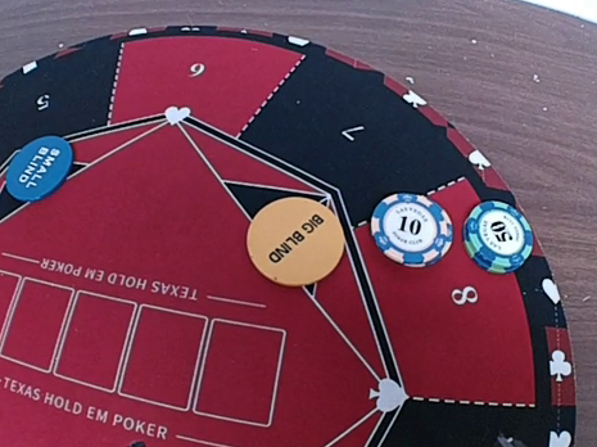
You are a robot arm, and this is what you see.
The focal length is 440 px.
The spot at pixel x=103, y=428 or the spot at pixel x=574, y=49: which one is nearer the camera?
spot at pixel x=103, y=428
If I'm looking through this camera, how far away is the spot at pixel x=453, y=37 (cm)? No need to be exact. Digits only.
32
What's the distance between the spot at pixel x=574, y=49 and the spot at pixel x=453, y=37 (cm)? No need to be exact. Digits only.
13
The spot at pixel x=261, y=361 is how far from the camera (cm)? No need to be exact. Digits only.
19
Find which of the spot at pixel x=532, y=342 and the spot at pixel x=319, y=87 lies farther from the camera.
spot at pixel x=319, y=87
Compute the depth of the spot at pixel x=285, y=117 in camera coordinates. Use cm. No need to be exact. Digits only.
26
